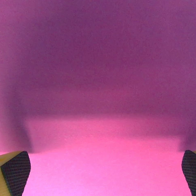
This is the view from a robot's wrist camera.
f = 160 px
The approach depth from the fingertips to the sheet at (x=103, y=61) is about 1.4 cm.
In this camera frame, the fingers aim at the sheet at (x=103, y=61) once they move up.
